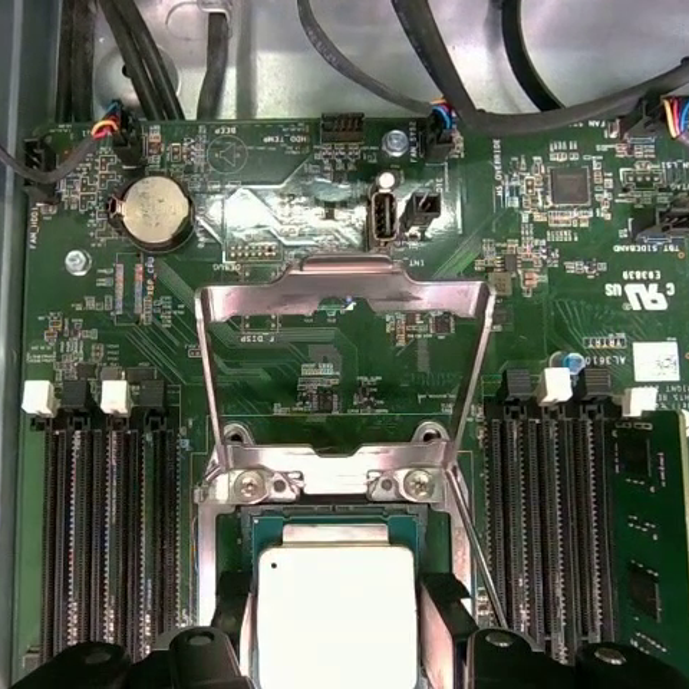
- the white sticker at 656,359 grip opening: 1.3 centimeters.
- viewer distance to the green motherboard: 16.7 centimeters.
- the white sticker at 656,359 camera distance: 16.3 centimeters.
